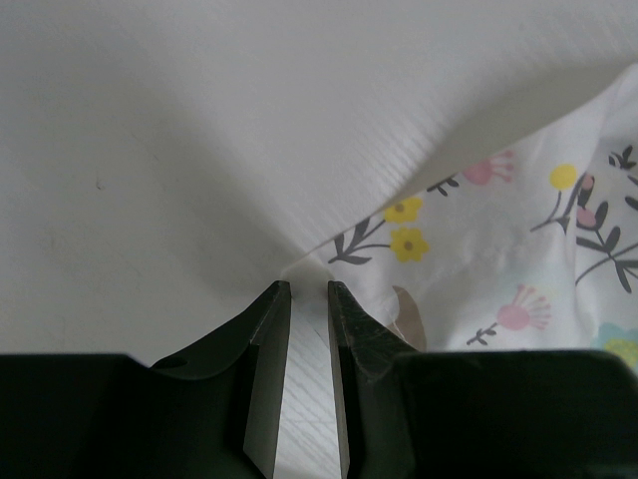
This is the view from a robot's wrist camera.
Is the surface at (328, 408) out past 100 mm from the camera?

Yes

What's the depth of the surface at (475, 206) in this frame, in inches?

Approximately 5.8 in.

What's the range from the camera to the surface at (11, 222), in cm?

Approximately 13.9 cm.

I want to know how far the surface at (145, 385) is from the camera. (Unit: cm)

About 4.0 cm from the camera.

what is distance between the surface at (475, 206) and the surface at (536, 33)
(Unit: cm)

6.3 cm

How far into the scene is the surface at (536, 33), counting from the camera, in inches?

Approximately 5.4 in.

